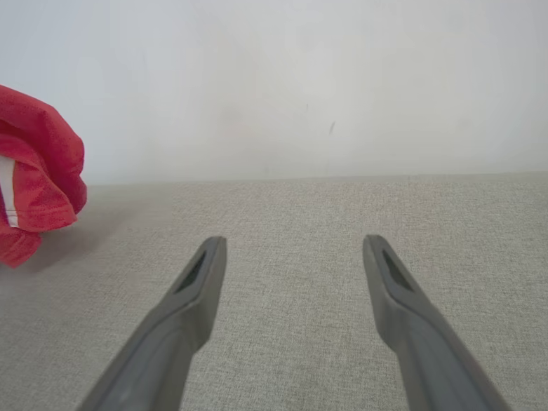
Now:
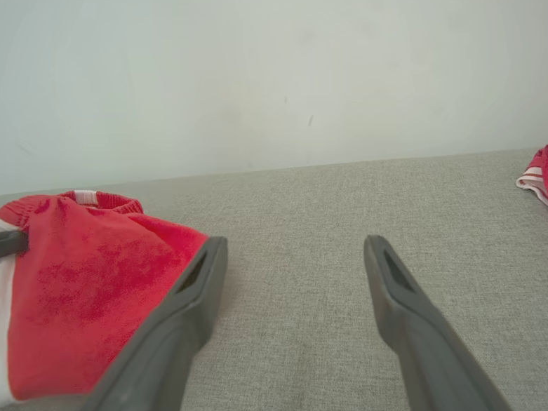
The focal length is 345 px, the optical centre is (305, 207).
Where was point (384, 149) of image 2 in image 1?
[408, 161]
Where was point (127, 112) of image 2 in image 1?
[143, 110]
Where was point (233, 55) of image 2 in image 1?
[255, 57]
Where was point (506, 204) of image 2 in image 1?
[547, 236]
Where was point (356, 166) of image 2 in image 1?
[380, 181]
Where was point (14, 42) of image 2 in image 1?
[32, 34]
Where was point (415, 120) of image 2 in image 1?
[442, 132]
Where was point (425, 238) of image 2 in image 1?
[458, 271]
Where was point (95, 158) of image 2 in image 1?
[109, 155]
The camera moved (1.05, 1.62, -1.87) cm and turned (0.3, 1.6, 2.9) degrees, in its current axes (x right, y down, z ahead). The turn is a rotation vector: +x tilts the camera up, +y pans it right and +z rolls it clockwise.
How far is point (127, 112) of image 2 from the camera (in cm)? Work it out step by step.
In image 1: (143, 110)
Lens distortion: small
Corrected for the turn = (143, 110) rotated by (-0.3, -1.6, -2.9) degrees = (127, 119)
Parallax in y = 119 − 112 = 7 px, too small to triangulate
Depth by eye ≈ 53.2 cm
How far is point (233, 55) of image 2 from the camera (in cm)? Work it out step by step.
In image 1: (255, 57)
Lens distortion: small
Corrected for the turn = (255, 57) rotated by (-0.3, -1.6, -2.9) degrees = (238, 61)
Parallax in y = 61 − 55 = 6 px, too small to triangulate
Depth by eye ≈ 45.7 cm
